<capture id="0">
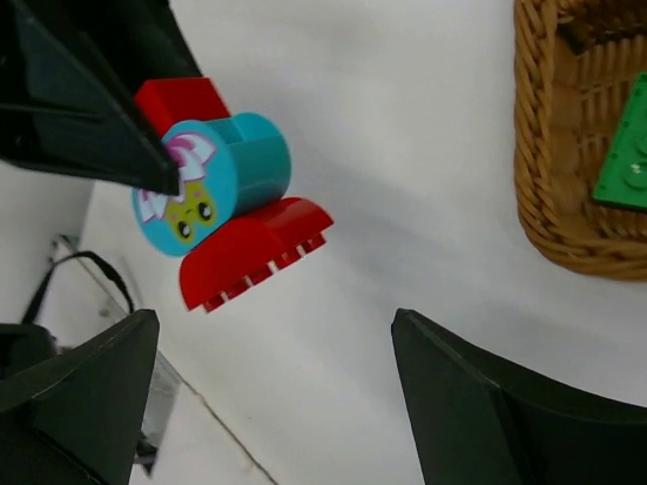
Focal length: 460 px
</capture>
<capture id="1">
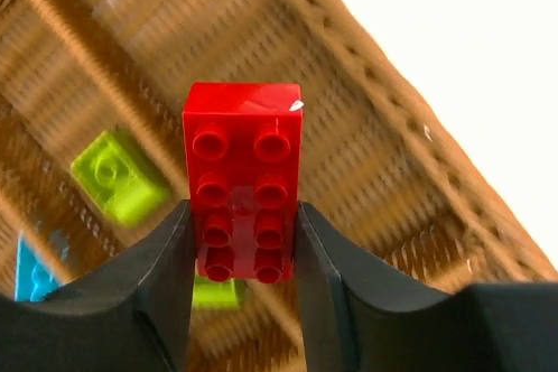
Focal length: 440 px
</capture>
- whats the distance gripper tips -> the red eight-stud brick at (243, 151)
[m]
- 0.035 metres.
